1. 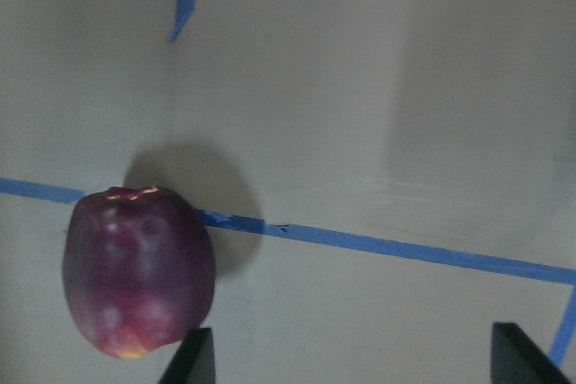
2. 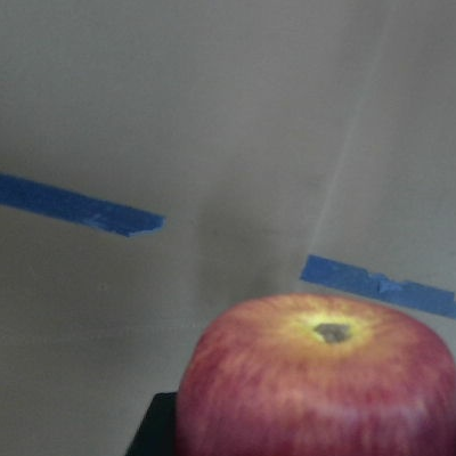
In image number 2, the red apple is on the right.
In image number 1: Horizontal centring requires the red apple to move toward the right.
